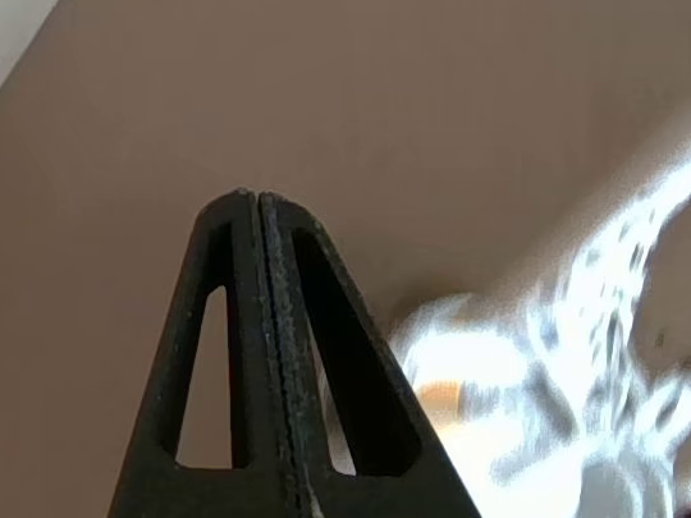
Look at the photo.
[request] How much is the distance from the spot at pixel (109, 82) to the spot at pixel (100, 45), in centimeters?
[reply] 1.0 centimeters
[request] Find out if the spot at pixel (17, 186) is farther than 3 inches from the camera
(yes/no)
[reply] yes
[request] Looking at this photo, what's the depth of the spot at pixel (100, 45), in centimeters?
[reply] 19.6 centimeters
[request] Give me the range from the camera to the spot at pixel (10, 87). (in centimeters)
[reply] 20.5 centimeters
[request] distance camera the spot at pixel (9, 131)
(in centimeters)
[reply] 20.3 centimeters
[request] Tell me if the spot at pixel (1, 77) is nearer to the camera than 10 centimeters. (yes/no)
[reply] no
